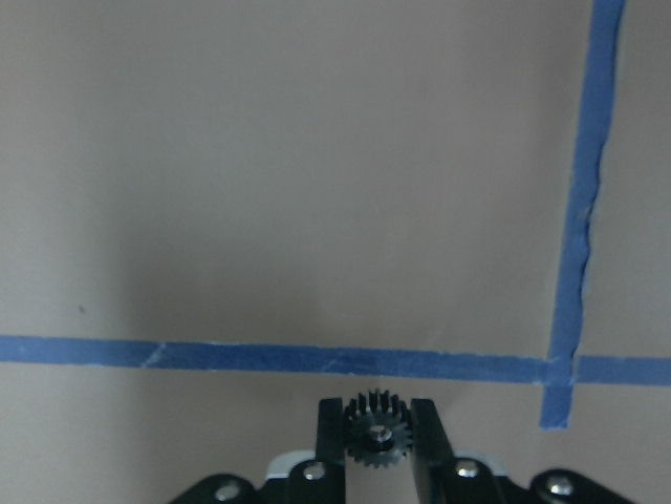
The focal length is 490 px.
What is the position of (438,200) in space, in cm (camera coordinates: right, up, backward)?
(3.2, 1.7, -15.5)

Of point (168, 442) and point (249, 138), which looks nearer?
point (249, 138)

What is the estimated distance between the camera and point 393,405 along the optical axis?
0.15 m

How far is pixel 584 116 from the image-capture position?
0.15m

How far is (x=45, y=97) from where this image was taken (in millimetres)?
153

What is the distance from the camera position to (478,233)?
0.16 meters

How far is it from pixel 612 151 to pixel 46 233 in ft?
0.60

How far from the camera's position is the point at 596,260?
15.7 cm

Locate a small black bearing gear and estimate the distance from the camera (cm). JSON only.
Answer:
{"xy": [376, 433], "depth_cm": 14.0}

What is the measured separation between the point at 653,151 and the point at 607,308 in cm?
5.1

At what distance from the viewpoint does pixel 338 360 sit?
0.17 meters

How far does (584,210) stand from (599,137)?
0.02m

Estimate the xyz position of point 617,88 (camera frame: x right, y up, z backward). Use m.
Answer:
(0.084, 0.049, -0.145)

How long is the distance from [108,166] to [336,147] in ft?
0.24

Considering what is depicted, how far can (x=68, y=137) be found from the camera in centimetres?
15.5

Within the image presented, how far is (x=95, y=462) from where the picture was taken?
0.592 ft
